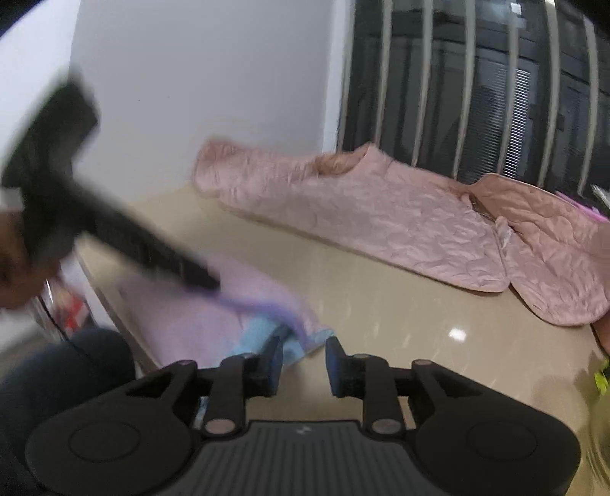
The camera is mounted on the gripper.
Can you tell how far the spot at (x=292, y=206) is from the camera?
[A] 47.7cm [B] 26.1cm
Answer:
[A]
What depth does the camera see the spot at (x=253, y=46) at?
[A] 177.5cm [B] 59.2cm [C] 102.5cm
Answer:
[B]
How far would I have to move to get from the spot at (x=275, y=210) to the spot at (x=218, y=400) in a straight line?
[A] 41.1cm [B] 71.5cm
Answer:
[A]
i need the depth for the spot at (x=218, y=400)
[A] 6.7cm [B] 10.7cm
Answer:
[A]
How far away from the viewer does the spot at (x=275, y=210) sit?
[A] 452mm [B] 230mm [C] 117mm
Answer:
[A]
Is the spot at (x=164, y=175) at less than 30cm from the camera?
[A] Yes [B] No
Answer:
[B]
